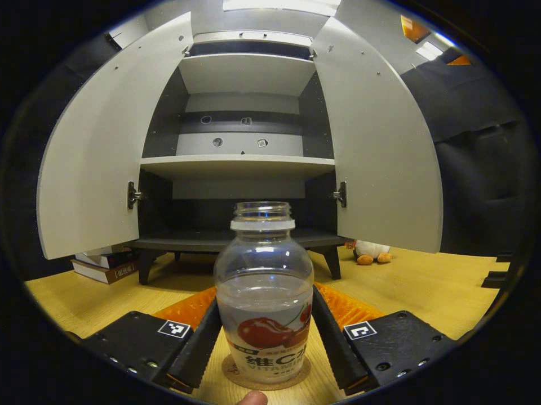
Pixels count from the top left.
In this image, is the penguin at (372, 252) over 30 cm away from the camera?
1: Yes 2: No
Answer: 1
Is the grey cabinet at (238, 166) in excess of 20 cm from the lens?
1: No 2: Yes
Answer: 2
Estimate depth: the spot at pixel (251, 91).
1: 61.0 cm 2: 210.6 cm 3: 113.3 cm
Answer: 1
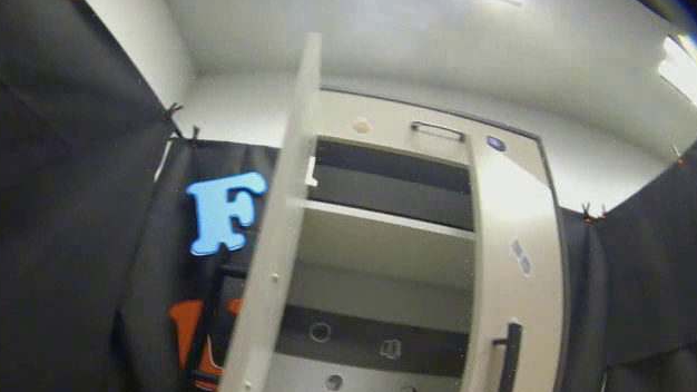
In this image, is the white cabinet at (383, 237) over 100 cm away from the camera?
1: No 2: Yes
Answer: 1
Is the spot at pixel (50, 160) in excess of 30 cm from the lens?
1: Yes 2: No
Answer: 1
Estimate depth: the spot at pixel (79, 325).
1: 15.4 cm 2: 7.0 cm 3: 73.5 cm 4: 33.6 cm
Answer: 3
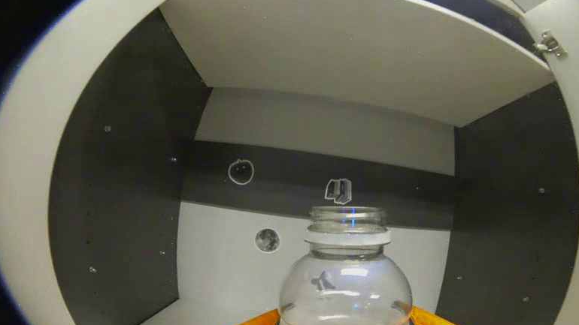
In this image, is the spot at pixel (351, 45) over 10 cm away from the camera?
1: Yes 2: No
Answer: 1
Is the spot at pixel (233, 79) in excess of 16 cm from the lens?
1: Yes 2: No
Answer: 1
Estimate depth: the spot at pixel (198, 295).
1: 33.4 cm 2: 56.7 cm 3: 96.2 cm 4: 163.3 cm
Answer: 1
